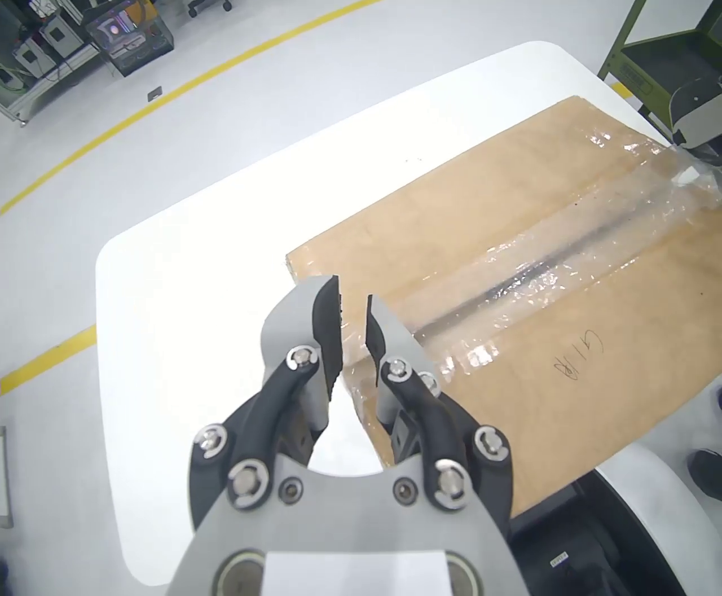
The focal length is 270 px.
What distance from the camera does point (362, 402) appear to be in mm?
186

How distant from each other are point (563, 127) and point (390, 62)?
1613 mm

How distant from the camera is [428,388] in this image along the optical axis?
90mm

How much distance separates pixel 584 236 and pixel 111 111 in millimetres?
2816

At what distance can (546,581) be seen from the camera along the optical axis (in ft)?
1.617

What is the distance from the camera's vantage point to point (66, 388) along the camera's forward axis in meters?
1.169

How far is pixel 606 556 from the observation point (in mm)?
482

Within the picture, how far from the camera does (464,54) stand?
4.285 feet

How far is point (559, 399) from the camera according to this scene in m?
0.167

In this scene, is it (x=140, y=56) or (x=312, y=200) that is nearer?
(x=312, y=200)

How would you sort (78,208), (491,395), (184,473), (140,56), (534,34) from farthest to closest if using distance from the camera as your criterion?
(140,56), (78,208), (534,34), (184,473), (491,395)

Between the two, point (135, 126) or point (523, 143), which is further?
point (135, 126)

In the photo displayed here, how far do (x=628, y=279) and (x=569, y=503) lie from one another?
66.1cm

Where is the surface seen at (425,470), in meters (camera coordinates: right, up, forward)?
(0.018, -0.040, 0.063)

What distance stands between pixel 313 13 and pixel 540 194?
2.357 meters

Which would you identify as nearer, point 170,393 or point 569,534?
point 170,393

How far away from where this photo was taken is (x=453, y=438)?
0.227 ft

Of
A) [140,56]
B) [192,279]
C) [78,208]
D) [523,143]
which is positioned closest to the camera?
[523,143]

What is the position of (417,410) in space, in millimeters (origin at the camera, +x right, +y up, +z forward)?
(19, -31, 77)

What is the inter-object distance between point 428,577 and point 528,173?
0.878 ft

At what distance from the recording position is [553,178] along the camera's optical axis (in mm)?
211

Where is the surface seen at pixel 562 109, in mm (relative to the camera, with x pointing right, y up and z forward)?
(192, 174, 228)

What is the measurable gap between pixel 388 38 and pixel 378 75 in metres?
0.324
